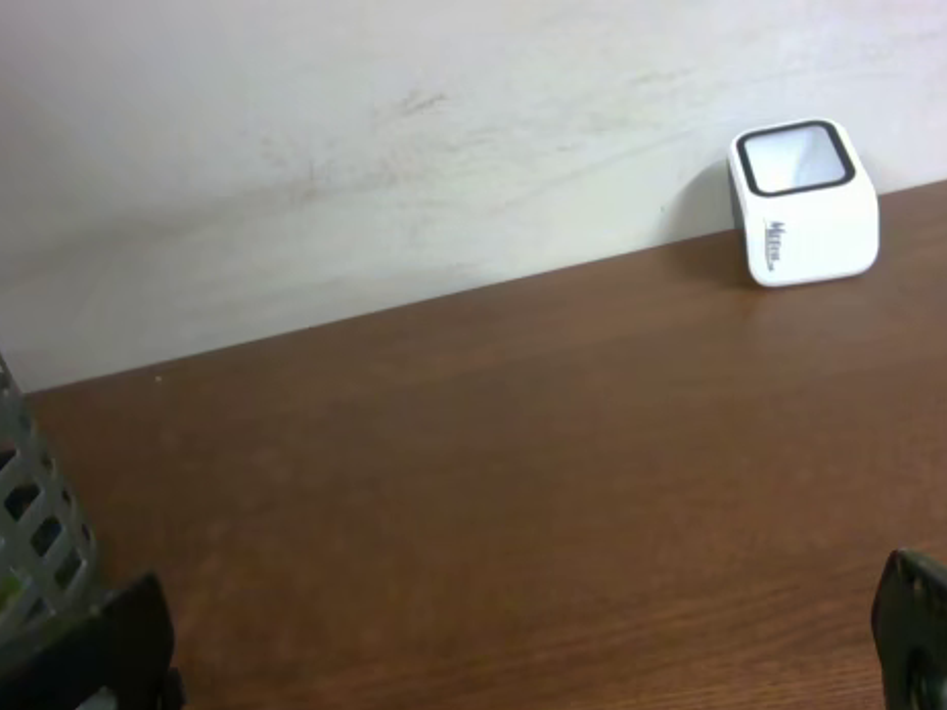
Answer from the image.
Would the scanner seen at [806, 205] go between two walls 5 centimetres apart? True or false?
false
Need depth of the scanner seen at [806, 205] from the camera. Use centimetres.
46.8 centimetres
